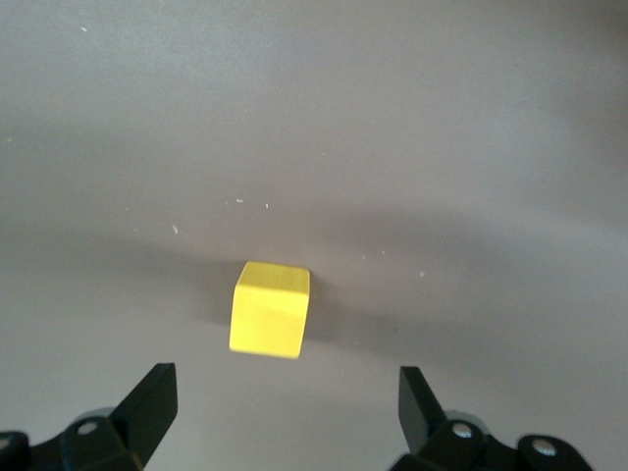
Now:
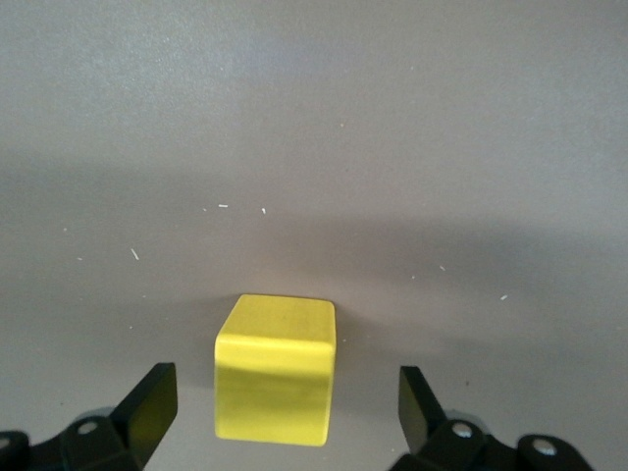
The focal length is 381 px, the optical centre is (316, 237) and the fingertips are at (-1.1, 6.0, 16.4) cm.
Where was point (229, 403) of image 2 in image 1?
[239, 328]
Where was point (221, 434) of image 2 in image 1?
[233, 346]
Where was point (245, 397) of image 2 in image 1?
[251, 325]
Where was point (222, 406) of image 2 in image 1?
[235, 329]
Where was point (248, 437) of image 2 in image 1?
[251, 349]
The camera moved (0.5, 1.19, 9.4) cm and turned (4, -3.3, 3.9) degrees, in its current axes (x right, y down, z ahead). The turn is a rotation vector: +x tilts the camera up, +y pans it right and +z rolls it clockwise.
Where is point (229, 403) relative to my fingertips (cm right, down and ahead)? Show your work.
In image 1: (239, 328)
Lens distortion: small
With the camera's turn undone = (239, 328) rotated by (-4, 3.3, -3.9) degrees = (268, 360)
Parallax in y = 360 − 403 = -43 px
Pixels from centre = 360 − 237 = 123 px
Depth = (focal length × move down − pixels from centre × move ahead) ÷ parallax = (381 × 1.19 − 123 × 9.4) ÷ (-43) = (453.39 − 1156.2) ÷ (-43) = -702.81 ÷ (-43) = 16.3 cm
Right of the camera = (x − centre x) × depth ÷ focal length = (229 − 316) × 16.3 ÷ 381 = -3.7 cm
Down from the camera = (y − centre y) × depth ÷ focal length = (403 − 237) × 16.3 ÷ 381 = 7.1 cm
Offset = (right, down, depth) − fingertips = (-3.7, 7.1, 16.3) − (-1.1, 6.0, 16.4) = (-2.6, 1.1, -0.1) cm
Between the fingers? maybe
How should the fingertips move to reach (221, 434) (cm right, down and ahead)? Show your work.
In image 1: (233, 346)
Lens distortion: small
With the camera's turn undone = (233, 346) rotated by (-4, 3.3, -3.9) degrees = (263, 379)
Parallax in y = 379 − 434 = -55 px
Pixels from centre = 379 − 237 = 142 px
Depth = (focal length × move down − pixels from centre × move ahead) ÷ parallax = (381 × 1.19 − 142 × 9.4) ÷ (-55) = (453.39 − 1334.8) ÷ (-55) = -881.41 ÷ (-55) = 16.0 cm
Right of the camera = (x − centre x) × depth ÷ focal length = (221 − 316) × 16.0 ÷ 381 = -4.0 cm
Down from the camera = (y − centre y) × depth ÷ focal length = (434 − 237) × 16.0 ÷ 381 = 8.3 cm
Offset = (right, down, depth) − fingertips = (-4.0, 8.3, 16.0) − (-1.1, 6.0, 16.4) = (-2.9, 2.3, -0.4) cm
Between the fingers? no
